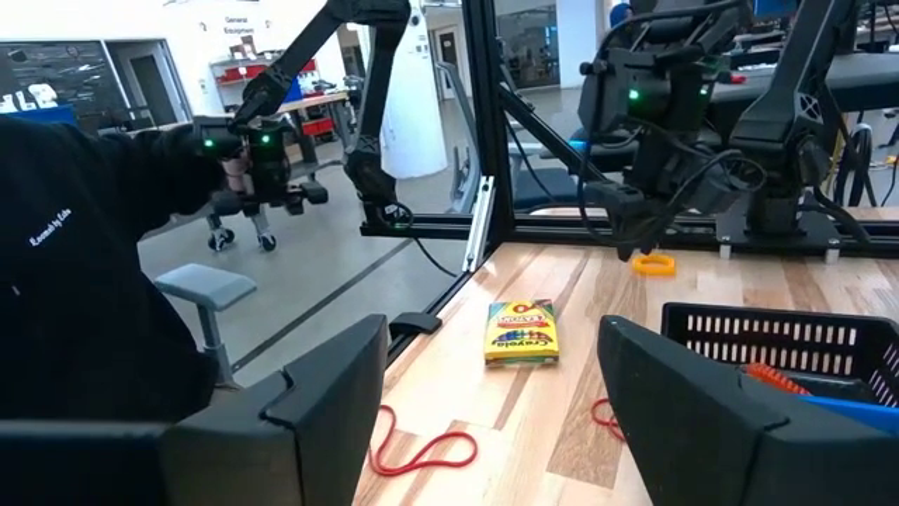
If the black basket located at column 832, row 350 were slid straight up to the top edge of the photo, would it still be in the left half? no
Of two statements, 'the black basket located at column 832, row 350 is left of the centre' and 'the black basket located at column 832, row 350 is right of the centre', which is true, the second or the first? the second
